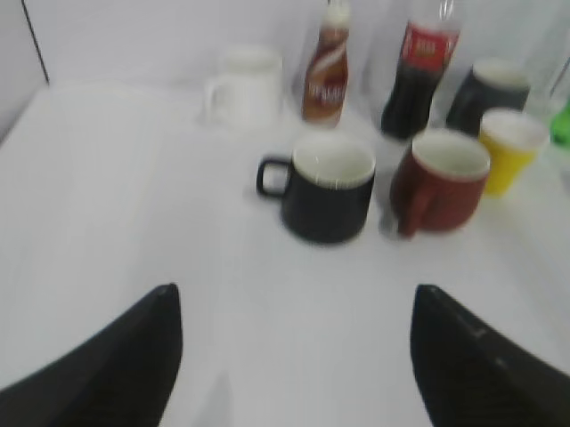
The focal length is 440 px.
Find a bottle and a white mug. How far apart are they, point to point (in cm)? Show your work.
Bottle: at (327, 71), depth: about 55.2 cm
White mug: at (244, 95), depth: about 54.2 cm
Difference in the image plane: about 10.8 cm
Depth difference = 55.2 - 54.2 = 1.0 cm
Straight-line distance = sqrt(difference in the image plane^2 + depth difference^2) = sqrt(10.8^2 + 1.0^2) = 10.8 cm
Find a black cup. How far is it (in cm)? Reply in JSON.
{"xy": [493, 84], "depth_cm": 56.4}
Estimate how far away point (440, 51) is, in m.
0.502
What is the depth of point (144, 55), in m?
0.624
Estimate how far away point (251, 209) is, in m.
0.472
